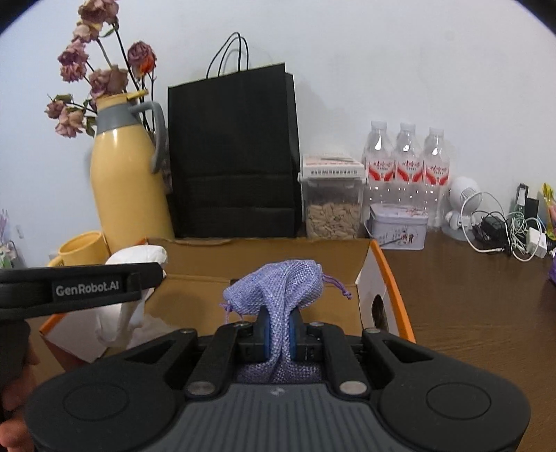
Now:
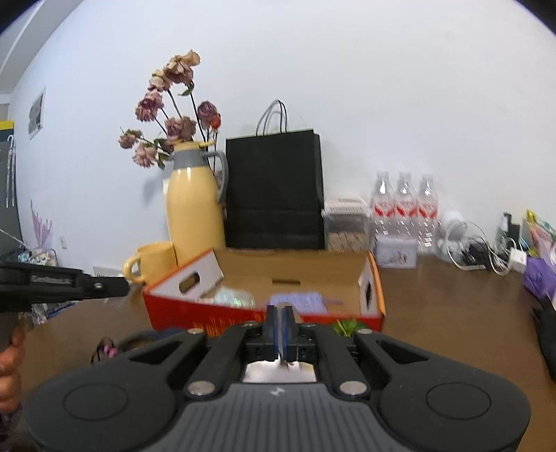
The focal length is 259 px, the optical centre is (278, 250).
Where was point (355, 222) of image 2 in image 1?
[345, 189]
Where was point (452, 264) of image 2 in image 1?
[464, 243]
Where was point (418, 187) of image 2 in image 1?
[424, 144]
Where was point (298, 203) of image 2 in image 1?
[265, 164]
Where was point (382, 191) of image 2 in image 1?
[378, 148]
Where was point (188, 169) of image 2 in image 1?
[115, 131]
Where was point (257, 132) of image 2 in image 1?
[208, 74]
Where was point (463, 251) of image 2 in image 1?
[474, 226]
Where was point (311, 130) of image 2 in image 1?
[281, 65]
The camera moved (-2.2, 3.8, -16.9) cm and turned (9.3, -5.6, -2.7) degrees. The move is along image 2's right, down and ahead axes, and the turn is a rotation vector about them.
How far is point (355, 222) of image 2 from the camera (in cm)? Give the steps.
In image 1: (345, 189)
Lens distortion: small
Without the rotation = (345, 189) rotated by (-9.3, 5.6, 2.7) degrees = (373, 235)
Parallax in x = 373 − 355 = 18 px
Pixels from centre = 373 − 278 = 95 px
Depth = (focal length × move right − pixels from centre × move ahead) ÷ parallax = (259 × (-2.2) − 95 × (-16.9)) ÷ 18 = (-569.8 − (-1605.5)) ÷ 18 = 1035.7 ÷ 18 = 57.5 cm
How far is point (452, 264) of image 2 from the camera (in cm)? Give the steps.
In image 1: (464, 243)
Lens distortion: too large to triangulate
Estimated depth ≈ 56.4 cm
